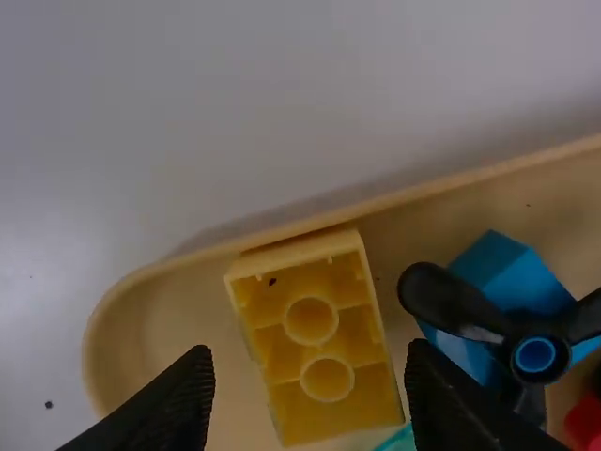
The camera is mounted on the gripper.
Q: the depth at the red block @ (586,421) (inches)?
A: I'd say 4.3 in.
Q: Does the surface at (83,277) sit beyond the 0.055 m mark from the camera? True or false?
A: True.
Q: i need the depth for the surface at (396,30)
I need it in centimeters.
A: The depth is 9.5 cm.
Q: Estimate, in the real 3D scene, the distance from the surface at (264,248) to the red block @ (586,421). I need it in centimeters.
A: 10.8 cm
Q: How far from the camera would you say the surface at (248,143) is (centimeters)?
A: The depth is 10.2 cm.
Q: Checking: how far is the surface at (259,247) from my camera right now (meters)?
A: Approximately 0.098 m.
